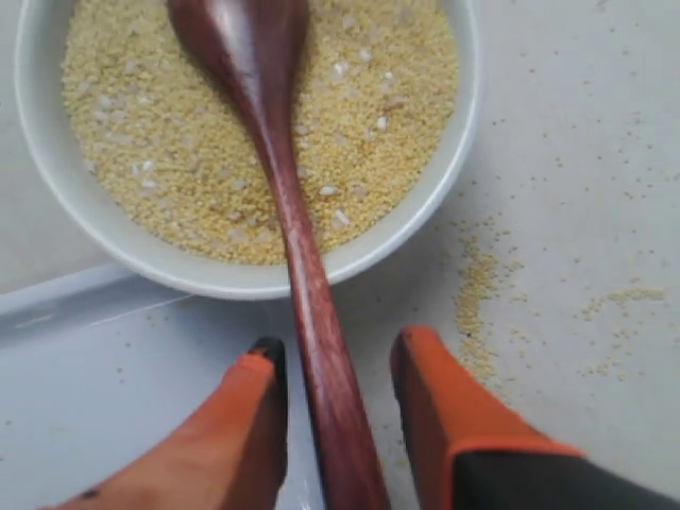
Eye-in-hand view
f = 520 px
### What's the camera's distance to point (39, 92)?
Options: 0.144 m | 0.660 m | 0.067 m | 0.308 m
0.144 m

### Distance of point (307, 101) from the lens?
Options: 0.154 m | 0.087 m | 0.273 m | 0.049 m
0.154 m

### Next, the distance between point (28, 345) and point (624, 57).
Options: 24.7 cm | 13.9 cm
24.7 cm

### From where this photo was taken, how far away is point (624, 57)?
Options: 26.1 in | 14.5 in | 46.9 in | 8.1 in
8.1 in

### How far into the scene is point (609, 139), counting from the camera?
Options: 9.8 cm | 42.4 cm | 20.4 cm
20.4 cm

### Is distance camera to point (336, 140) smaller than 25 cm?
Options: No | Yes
Yes

